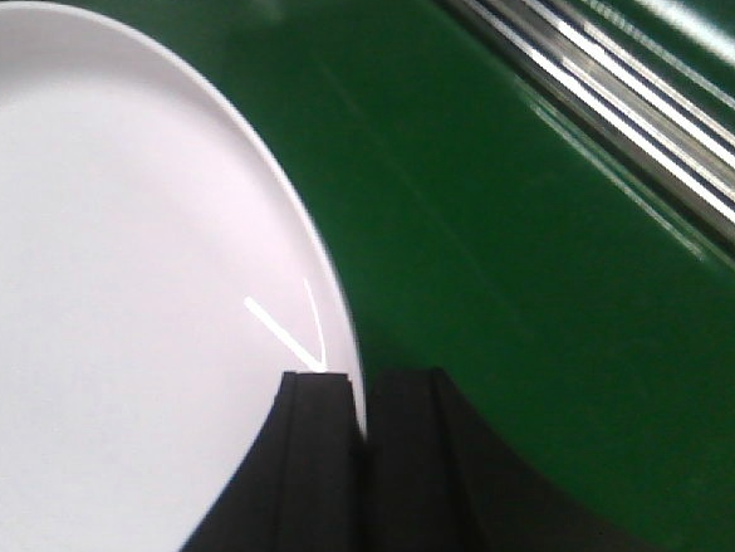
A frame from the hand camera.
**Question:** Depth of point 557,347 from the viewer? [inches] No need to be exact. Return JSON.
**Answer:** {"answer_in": 14}

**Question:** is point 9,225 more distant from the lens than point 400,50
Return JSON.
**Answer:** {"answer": false}

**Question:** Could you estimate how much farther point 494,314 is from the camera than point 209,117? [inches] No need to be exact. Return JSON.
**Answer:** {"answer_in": 9}

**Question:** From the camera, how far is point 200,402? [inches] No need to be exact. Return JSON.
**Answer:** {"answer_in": 6}

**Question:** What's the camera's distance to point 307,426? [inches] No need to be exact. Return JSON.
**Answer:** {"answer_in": 4}

